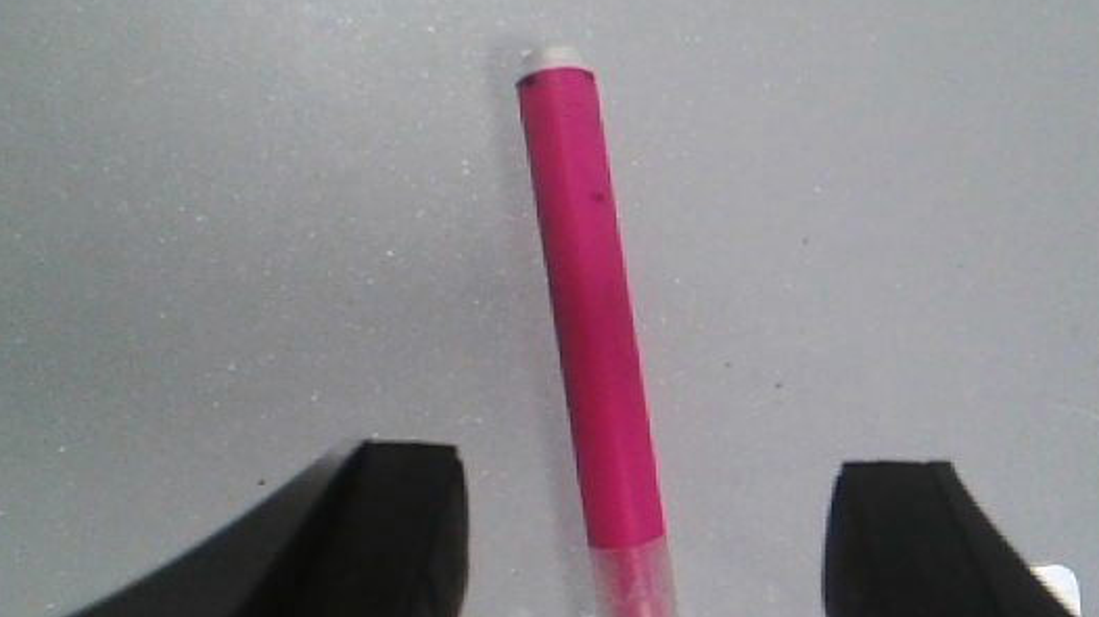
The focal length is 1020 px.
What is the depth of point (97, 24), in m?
0.204
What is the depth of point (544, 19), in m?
0.214
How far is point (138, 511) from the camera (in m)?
0.198
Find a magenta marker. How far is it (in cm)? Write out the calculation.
Position in the image: (558, 88)
Edges: (569, 407), (645, 396)
Apparent size = sqrt((645 - 569)^2 + (407 - 396)^2) = 77 px
Real size: about 1.5 cm
Depth = focal length * real size / apparent size = 1020 * 1.5 / 77 = 19.9 cm
